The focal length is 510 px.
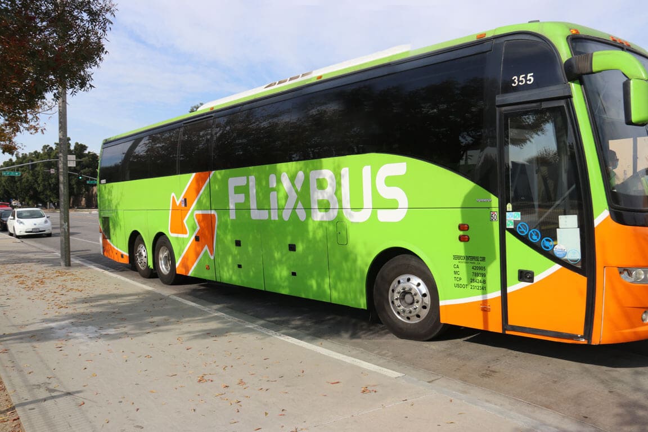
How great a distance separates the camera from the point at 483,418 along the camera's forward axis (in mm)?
4109

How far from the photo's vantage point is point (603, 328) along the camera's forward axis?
4727 mm

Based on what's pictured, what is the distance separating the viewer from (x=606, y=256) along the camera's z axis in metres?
4.69

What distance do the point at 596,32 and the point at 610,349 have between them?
358 centimetres

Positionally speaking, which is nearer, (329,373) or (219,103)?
(329,373)

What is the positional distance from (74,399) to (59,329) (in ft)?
10.1

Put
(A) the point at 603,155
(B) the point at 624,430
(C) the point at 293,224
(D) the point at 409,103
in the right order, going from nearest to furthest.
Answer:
(B) the point at 624,430 < (A) the point at 603,155 < (D) the point at 409,103 < (C) the point at 293,224

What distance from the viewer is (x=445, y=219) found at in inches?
230

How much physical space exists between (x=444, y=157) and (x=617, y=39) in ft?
7.47

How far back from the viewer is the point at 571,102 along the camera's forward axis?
4.92m

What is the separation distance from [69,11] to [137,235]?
18.7 feet

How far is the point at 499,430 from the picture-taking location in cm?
389

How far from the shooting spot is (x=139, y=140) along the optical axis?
12305mm

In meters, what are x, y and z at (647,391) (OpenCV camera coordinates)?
(2.95, 1.60, 4.64)

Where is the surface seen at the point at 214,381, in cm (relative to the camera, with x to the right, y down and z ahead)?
(-112, 169, 520)

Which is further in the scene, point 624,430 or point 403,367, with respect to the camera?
point 403,367

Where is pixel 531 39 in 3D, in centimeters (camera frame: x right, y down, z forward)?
(213, -181, 523)

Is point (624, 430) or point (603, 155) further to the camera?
point (603, 155)

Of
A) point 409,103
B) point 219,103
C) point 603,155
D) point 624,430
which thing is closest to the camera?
point 624,430

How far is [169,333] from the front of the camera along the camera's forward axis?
7.14 metres

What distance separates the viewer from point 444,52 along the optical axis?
5988 millimetres

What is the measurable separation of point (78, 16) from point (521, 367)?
355 inches

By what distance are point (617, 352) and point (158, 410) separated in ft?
16.4
